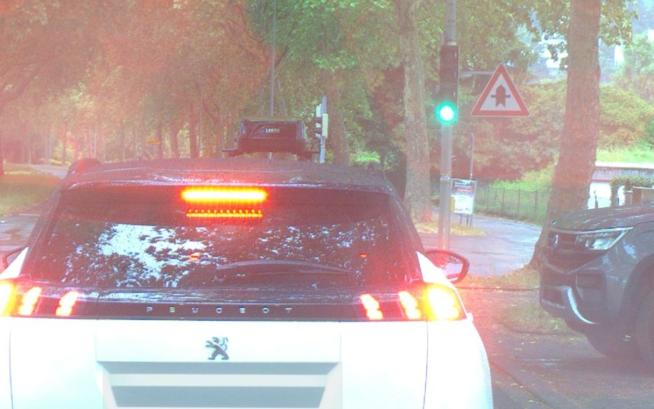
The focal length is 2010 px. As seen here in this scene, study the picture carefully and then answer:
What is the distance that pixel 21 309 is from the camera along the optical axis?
19.8 ft

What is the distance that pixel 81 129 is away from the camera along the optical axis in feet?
20.0

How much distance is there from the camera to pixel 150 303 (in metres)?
6.02

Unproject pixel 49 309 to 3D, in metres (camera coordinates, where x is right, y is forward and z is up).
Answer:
(-0.83, 6.00, -0.31)

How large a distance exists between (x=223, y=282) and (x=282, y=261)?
0.61 ft

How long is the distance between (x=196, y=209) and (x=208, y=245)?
0.28 metres

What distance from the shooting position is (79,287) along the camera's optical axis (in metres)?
6.11

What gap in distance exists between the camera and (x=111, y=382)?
5957mm

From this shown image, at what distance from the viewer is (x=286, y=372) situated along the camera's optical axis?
5981 millimetres

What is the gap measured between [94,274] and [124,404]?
41cm

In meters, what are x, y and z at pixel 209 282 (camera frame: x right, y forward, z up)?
(-0.35, 6.02, -0.23)

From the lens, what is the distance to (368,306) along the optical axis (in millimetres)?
5999

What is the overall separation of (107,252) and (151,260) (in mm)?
133

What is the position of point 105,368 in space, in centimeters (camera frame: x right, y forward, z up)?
(-65, 594, -48)

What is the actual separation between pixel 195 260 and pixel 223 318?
0.63 ft

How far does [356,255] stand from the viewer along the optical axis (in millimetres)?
6019

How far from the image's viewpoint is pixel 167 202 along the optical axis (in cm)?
601

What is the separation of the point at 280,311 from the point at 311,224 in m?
0.27
